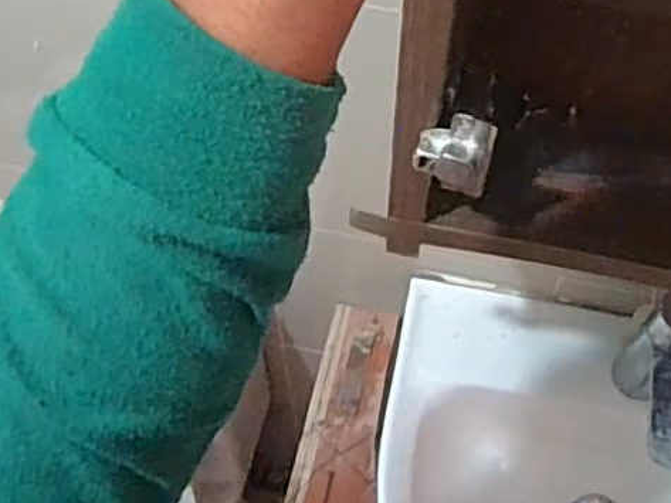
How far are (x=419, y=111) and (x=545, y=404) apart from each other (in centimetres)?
52.4

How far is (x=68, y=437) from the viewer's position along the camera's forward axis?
23.0 cm

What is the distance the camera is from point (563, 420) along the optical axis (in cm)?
83.8

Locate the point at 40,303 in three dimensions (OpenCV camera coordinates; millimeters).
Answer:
(-78, 14, 225)

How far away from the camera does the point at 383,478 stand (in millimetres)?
718

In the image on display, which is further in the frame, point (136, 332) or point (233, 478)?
point (233, 478)

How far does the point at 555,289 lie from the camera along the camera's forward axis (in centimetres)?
77.8

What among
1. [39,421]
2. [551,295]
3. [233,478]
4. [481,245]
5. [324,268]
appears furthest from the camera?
[233,478]

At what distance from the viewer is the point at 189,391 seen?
0.785ft

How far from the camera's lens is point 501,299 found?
802 millimetres

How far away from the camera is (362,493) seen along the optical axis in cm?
79.5

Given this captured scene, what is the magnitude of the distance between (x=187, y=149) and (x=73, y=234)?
41 millimetres

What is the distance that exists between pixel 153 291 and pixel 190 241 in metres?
0.02

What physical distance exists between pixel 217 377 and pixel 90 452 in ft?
0.13

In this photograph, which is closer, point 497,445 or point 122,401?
point 122,401

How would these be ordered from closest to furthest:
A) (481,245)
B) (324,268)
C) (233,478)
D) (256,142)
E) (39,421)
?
(256,142)
(39,421)
(481,245)
(324,268)
(233,478)

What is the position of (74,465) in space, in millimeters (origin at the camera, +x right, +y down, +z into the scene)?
(-71, 59, 232)

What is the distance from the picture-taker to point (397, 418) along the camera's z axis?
2.454 ft

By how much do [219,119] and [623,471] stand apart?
742 millimetres

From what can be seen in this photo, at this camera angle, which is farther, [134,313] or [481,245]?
[481,245]

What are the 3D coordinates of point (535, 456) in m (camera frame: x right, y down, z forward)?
(0.207, 0.212, 0.826)

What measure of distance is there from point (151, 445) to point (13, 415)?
0.04 m

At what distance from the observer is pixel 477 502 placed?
79.9cm
